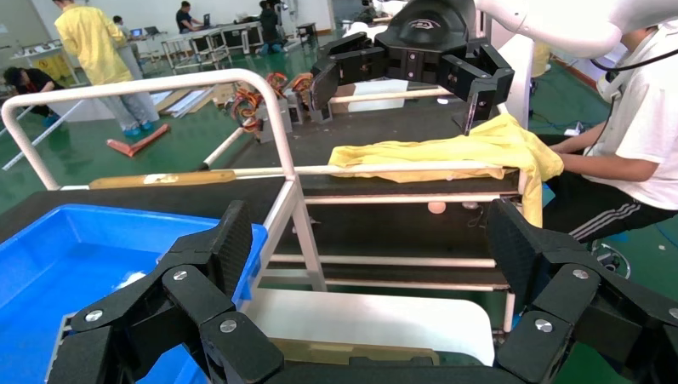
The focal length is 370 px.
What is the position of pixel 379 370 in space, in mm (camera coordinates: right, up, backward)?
(8, -35, -72)

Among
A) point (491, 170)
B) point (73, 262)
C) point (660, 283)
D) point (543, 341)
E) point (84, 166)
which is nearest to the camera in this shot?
point (543, 341)

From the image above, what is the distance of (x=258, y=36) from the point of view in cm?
554.4

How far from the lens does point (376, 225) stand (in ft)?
4.935

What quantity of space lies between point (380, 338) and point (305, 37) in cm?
572.8

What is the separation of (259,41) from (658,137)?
5.464m

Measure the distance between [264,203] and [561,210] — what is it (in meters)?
1.131

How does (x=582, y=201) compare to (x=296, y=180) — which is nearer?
(x=296, y=180)

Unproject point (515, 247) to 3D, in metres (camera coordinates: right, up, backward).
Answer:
(0.064, -0.020, -0.131)

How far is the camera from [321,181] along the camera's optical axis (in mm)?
1225

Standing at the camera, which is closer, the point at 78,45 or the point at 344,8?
the point at 78,45

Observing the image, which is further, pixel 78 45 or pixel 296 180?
pixel 78 45

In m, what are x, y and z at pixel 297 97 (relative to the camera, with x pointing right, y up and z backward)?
(-0.178, 0.406, -1.597)

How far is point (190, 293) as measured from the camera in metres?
0.100

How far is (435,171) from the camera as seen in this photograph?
1124 millimetres

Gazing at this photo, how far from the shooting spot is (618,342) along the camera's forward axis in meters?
0.097

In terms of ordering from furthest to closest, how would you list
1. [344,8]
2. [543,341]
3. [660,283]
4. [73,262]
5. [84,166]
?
[344,8] > [84,166] > [660,283] > [73,262] > [543,341]

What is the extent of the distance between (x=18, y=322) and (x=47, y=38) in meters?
6.486

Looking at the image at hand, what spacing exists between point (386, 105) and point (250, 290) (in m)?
1.410

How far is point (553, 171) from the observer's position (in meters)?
1.153

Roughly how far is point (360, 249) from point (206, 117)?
3176mm

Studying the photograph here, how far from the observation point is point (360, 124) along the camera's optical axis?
61.05 inches

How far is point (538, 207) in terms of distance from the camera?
3.635ft
